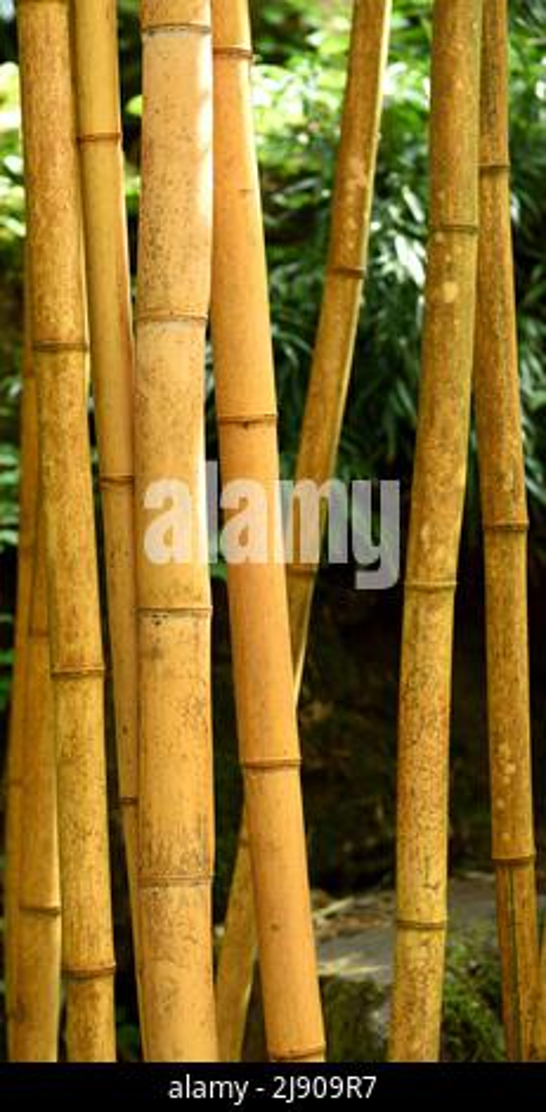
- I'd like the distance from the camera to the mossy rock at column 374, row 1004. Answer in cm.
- 385.9 cm
